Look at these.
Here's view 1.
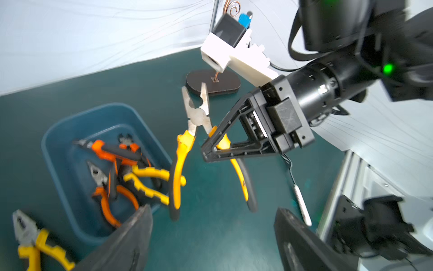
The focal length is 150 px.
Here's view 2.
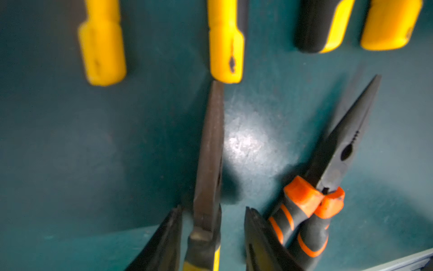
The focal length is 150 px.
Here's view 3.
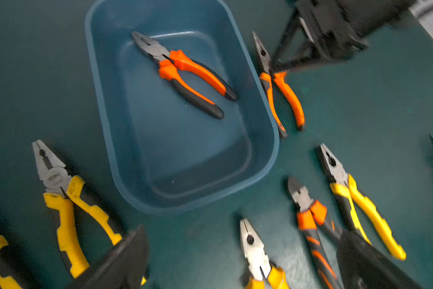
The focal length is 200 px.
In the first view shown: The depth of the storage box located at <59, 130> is 0.294 m.
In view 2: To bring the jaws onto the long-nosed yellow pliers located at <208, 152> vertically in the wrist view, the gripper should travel 0.049 m up.
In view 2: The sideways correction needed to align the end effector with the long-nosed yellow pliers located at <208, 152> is 0.003 m left.
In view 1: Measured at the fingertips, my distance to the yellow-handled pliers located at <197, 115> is 0.111 m.
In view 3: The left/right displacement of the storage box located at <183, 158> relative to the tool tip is 0.075 m left.
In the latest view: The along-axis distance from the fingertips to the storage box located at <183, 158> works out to 0.147 m.
